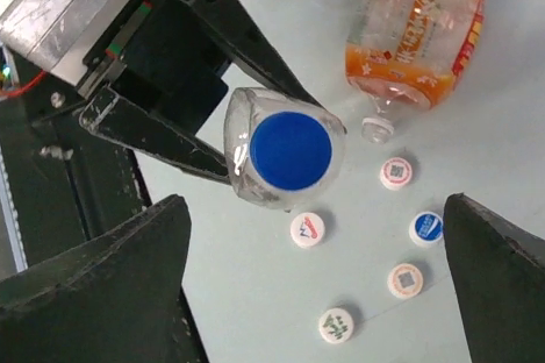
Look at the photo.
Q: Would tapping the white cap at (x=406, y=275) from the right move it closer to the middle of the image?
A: yes
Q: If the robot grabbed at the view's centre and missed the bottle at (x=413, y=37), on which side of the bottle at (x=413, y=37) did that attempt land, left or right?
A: left
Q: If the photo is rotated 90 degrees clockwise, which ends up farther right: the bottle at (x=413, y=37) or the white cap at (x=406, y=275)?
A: the bottle
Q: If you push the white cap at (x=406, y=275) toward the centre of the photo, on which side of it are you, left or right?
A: right
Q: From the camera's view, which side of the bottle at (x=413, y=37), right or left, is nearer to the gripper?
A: left
